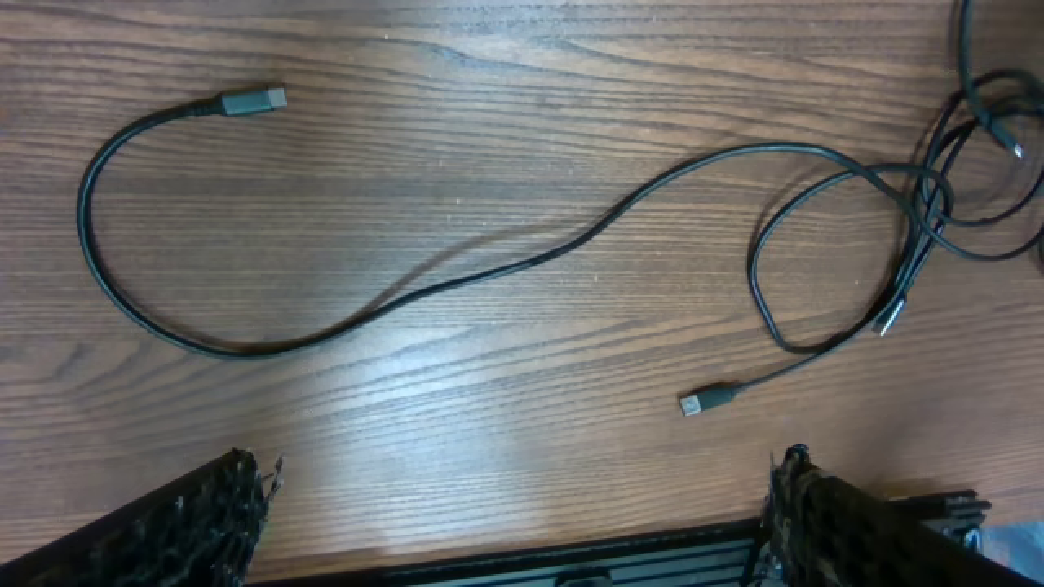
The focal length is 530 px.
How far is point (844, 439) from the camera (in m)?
0.443
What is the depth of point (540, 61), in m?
0.270
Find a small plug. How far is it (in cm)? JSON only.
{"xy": [712, 397], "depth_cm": 38.4}
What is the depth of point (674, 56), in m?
0.282
